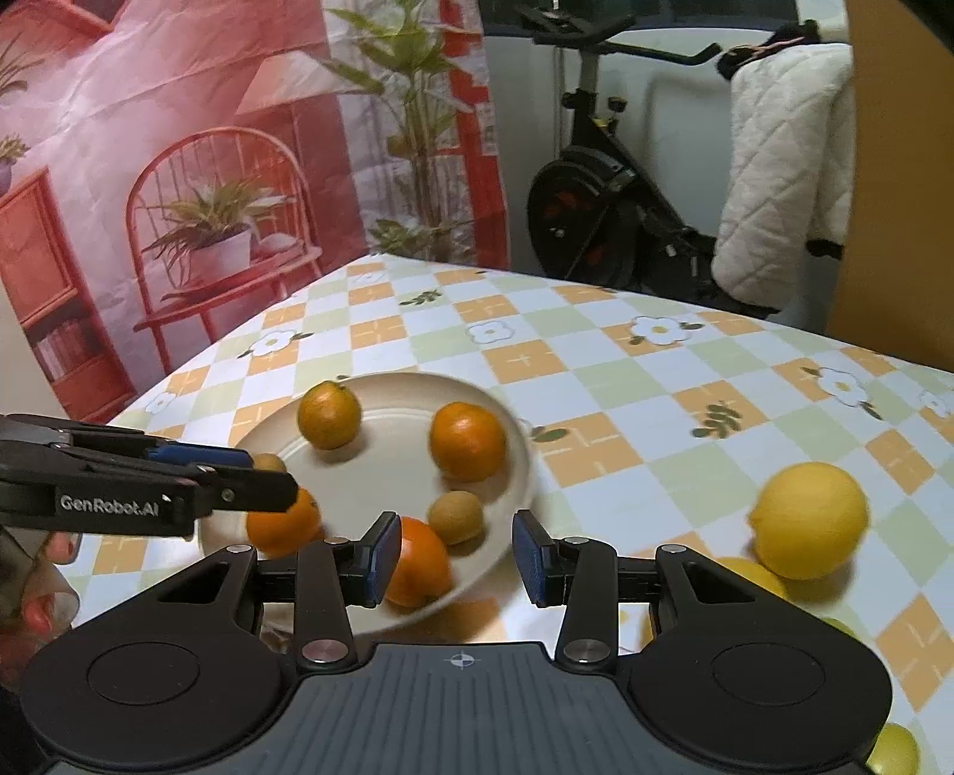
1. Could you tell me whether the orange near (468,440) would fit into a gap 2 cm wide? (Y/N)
N
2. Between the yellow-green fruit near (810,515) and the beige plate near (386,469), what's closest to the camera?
the yellow-green fruit
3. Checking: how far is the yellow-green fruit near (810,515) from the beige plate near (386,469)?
23.5 cm
